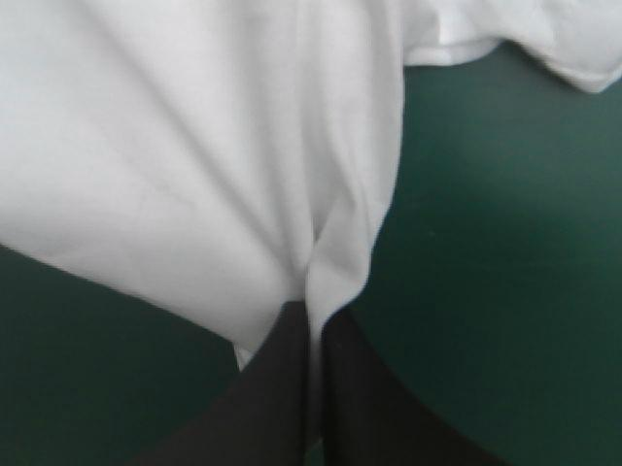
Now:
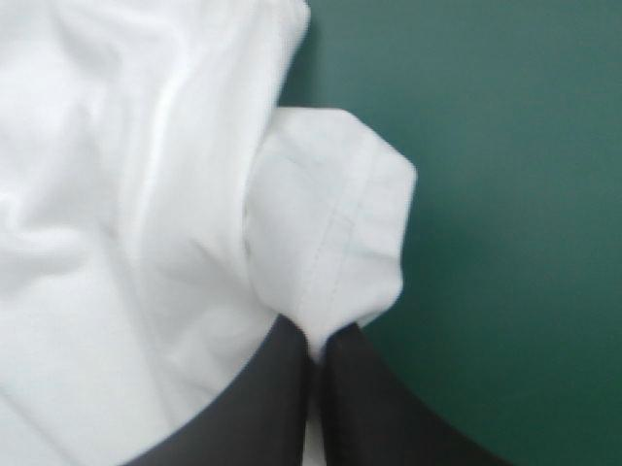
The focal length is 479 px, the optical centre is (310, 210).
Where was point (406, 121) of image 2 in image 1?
out of view
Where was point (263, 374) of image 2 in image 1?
on the gripper
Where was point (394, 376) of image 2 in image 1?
on the gripper
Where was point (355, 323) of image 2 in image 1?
on the gripper
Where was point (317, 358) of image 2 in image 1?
on the gripper
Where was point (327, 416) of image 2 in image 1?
on the gripper
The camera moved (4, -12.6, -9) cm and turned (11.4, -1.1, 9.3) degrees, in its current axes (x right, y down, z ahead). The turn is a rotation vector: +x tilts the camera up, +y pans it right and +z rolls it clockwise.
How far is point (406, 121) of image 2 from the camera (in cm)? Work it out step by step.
Same point in image 1: out of view, so can't triangulate
Estimated depth ≈ 17.9 cm
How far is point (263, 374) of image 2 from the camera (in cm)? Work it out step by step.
Same point in image 1: it moves with the camera, so can't triangulate
Estimated depth ≈ 8.4 cm
